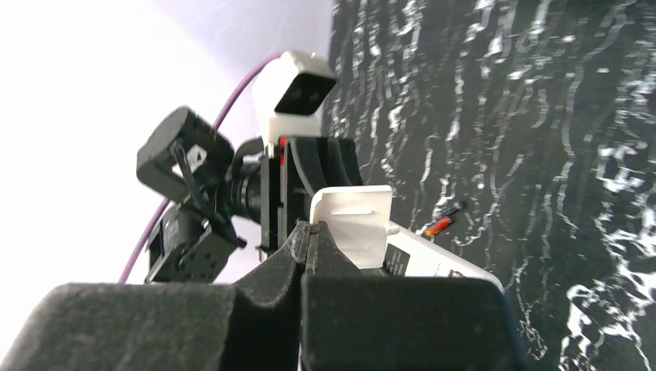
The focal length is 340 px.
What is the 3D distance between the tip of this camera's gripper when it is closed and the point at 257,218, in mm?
143

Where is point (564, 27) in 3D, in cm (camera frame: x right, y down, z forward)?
(23.3, -16.0, 32.8)

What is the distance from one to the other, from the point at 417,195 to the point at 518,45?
0.230 meters

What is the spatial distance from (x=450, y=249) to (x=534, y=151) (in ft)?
0.537

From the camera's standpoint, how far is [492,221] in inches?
15.58

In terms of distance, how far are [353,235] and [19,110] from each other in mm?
657

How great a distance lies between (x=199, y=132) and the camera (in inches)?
10.46

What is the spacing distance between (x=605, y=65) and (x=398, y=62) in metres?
0.292

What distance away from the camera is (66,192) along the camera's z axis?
0.592m

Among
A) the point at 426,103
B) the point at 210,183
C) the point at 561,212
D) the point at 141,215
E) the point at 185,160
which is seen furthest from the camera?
the point at 141,215

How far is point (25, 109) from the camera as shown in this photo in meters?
0.538

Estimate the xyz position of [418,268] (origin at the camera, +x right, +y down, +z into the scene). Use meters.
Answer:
(0.053, 0.047, 0.198)

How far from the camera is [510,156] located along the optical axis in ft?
1.234

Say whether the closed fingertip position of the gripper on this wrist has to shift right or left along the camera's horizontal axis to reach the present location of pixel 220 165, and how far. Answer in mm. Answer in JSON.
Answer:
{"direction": "left", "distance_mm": 84}

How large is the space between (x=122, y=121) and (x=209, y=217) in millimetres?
435

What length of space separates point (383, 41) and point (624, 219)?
17.06 inches

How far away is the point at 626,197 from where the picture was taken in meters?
0.285

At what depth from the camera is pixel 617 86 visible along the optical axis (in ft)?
0.955

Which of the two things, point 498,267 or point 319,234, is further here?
point 498,267

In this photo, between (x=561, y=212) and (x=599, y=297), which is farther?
(x=561, y=212)

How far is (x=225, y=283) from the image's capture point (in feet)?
2.580

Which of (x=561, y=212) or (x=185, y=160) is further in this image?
(x=561, y=212)

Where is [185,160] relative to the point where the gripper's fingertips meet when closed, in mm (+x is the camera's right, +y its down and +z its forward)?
(-104, -40, 112)

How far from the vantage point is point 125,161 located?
624mm

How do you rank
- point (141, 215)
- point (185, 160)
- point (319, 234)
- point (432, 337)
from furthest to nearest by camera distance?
point (141, 215) > point (185, 160) > point (319, 234) > point (432, 337)

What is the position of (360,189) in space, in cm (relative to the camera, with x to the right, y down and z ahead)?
(1.3, 0.0, 13.9)

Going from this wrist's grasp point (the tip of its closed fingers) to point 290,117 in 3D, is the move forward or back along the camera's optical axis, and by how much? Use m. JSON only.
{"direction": "forward", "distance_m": 0.104}
